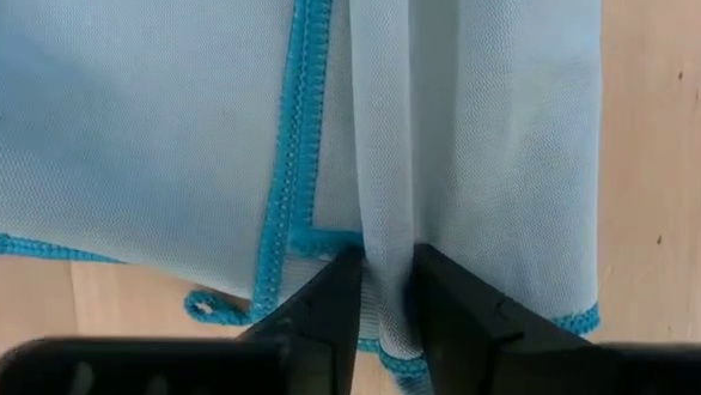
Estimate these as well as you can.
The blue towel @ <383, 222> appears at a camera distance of 97 millimetres.
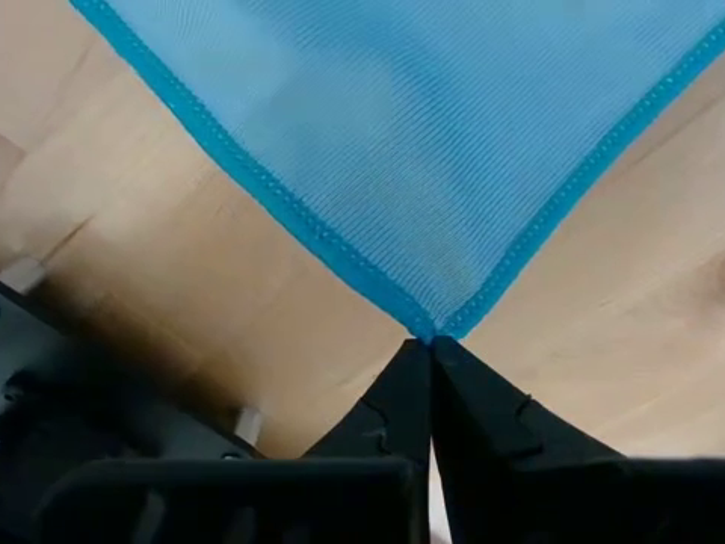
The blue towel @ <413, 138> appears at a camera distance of 136 millimetres.
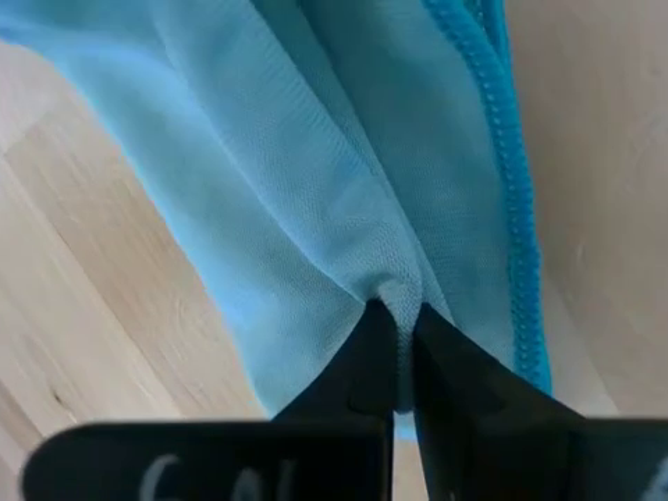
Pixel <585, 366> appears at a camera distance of 104 millimetres.
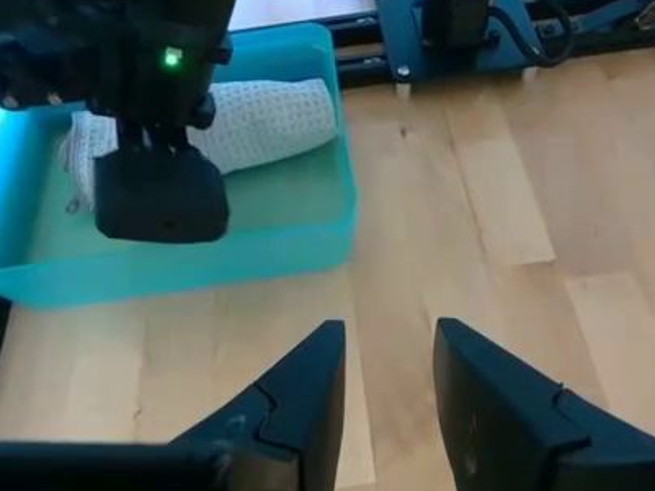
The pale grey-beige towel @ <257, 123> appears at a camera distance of 372 millimetres.
